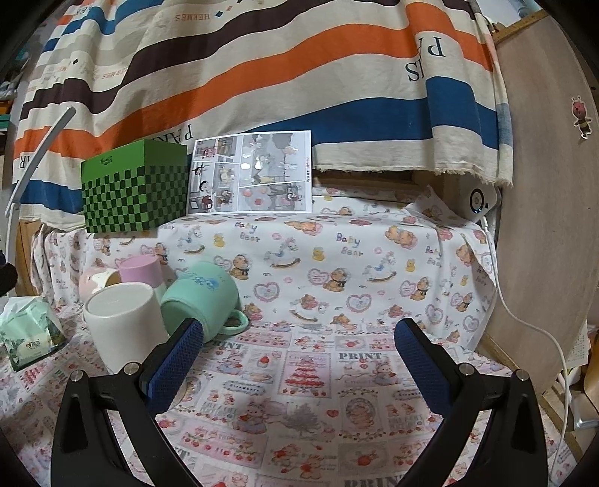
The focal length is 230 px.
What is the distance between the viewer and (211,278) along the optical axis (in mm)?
280

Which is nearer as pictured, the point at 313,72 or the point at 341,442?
the point at 341,442

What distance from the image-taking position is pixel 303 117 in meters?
0.372

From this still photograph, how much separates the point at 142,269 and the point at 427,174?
1.674 feet

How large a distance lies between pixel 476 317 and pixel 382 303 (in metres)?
0.191

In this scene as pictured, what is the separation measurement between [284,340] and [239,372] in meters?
0.082

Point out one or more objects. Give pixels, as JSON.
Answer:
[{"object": "tissue pack", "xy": [28, 332]}, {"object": "wooden panel", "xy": [543, 225]}]

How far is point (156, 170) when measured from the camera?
28.2 cm

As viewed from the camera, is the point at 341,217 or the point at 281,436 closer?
the point at 281,436

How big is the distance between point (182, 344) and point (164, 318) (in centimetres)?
20.5

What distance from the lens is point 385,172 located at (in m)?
0.405

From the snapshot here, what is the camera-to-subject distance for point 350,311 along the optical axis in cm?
32.5

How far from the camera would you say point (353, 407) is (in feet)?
0.592

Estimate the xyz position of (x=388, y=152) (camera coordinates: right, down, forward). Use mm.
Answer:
(127, -143, 291)

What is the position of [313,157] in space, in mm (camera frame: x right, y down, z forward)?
(25, -169, 385)

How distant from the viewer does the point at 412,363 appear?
8.1cm

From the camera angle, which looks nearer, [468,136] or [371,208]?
[468,136]

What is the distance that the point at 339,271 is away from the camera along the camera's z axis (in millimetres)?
303
